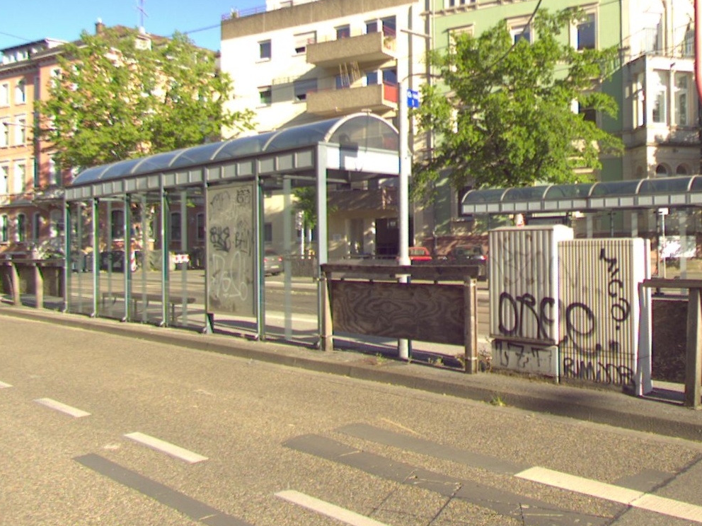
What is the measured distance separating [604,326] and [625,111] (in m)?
28.3

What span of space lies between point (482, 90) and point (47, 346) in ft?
74.1

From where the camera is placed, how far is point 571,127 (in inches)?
1059

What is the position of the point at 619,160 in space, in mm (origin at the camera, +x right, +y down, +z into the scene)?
(12570, -4615, 31447)

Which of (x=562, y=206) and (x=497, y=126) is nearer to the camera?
(x=562, y=206)

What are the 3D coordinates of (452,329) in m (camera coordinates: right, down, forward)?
(1.06, 0.67, 7.25)

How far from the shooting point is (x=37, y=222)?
193 feet

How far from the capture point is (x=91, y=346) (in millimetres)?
11251

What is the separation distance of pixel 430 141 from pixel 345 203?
226 inches

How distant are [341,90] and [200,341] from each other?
3068cm

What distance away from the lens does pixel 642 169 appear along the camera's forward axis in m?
30.5

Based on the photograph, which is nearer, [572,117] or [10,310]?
[10,310]

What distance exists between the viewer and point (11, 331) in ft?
44.9

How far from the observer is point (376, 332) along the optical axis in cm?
827

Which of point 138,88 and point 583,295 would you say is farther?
point 138,88

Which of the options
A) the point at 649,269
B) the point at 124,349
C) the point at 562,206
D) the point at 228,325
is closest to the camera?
the point at 649,269

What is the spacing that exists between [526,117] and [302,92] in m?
18.9

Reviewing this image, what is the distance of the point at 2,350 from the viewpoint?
10977 mm

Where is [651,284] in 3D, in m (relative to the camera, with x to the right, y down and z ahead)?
(2.57, 0.19, 5.74)

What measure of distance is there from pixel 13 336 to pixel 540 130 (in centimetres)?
1975

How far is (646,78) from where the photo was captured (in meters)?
29.8

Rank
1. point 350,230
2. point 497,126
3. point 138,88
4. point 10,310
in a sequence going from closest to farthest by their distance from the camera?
point 10,310 < point 497,126 < point 350,230 < point 138,88

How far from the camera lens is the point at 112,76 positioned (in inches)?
1746
